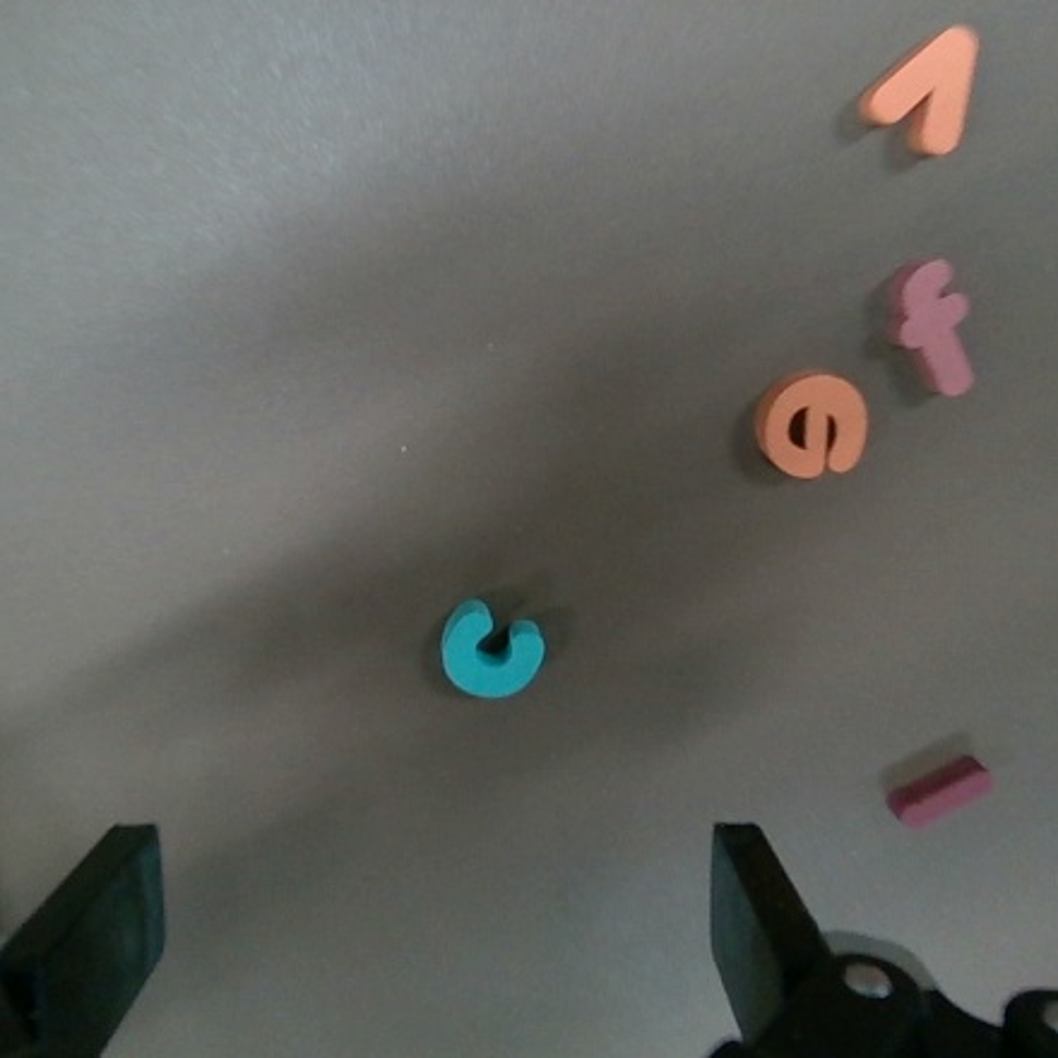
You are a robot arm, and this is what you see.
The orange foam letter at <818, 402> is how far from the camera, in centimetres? 22.1 cm.
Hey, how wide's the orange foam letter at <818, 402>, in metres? 0.027 m.
